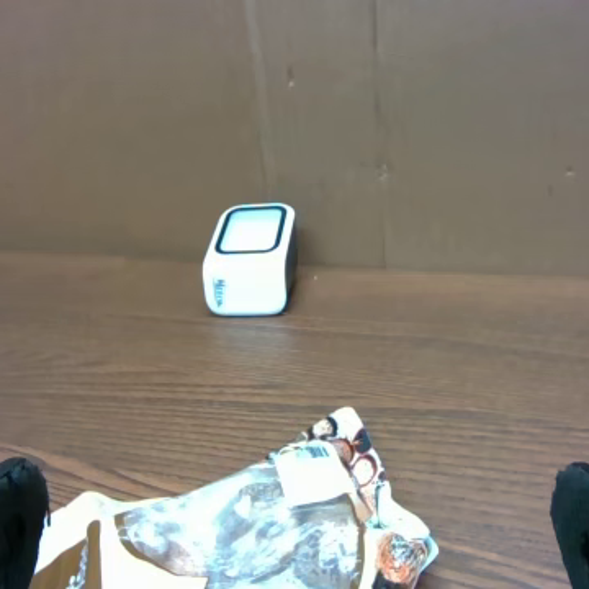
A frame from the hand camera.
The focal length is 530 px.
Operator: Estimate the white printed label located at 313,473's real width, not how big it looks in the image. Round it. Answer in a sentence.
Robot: I'd estimate 4 centimeters.
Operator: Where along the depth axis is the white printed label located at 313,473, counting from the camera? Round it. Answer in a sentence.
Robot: It's roughly 31 centimeters from the lens.
